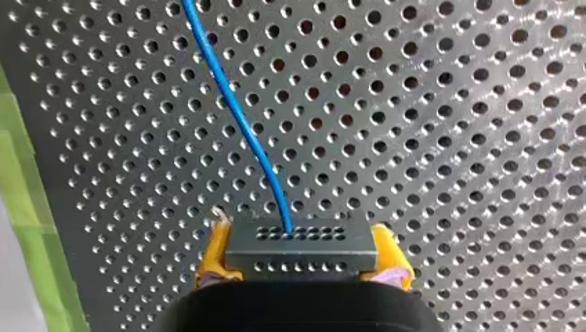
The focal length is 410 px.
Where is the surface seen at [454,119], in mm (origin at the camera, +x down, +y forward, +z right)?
(-36, 260, 99)

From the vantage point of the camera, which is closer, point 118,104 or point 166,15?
point 166,15

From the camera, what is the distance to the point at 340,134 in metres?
0.275

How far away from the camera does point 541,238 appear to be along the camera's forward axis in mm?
284

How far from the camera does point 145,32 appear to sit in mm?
266

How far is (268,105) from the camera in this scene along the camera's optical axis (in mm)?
274

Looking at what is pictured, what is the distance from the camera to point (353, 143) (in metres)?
0.276

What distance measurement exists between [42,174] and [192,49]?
0.161 meters

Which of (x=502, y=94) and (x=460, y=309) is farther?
(x=460, y=309)

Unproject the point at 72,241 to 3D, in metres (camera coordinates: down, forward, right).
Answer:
(0.052, 0.342, -0.182)

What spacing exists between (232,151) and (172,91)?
0.185 feet

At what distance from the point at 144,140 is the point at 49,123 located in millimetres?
71

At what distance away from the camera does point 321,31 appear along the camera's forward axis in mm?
251

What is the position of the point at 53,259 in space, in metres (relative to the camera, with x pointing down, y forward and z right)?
(0.069, 0.353, -0.204)

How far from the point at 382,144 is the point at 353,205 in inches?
1.93

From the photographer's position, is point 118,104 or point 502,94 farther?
point 118,104

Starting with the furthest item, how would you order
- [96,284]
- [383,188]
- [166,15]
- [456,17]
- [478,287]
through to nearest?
[96,284]
[478,287]
[383,188]
[166,15]
[456,17]

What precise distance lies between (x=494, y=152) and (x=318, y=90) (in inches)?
4.72

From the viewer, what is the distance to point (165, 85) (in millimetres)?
278

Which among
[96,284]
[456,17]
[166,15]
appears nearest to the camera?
[456,17]

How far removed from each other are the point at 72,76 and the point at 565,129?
320 mm

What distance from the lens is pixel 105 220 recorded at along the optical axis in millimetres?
329

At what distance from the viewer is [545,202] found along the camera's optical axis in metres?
0.274
